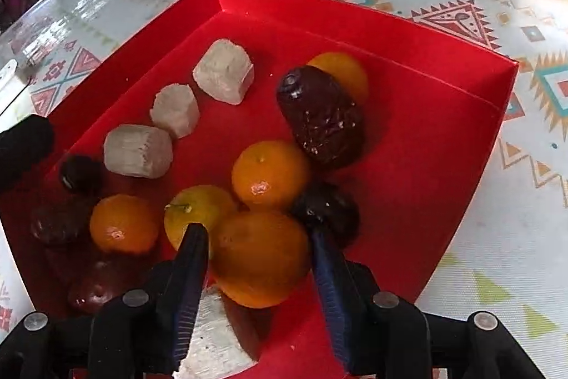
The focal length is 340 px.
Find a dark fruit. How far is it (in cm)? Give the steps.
Location: (322, 207)
Opposite edges: (301, 194), (355, 236)
Apparent size = √((355 − 301)² + (236 − 194)²) = 68 px
True size ≈ 2.7 cm
Distance from the camera = focal length × true size ÷ apparent size = 340 × 2.7 ÷ 68 = 13.5 cm
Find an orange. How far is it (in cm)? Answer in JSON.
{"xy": [260, 259], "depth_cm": 9.9}
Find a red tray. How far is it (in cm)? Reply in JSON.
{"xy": [439, 91], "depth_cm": 17.0}
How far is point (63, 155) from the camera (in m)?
0.220
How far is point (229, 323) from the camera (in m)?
0.101
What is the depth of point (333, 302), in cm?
7.8
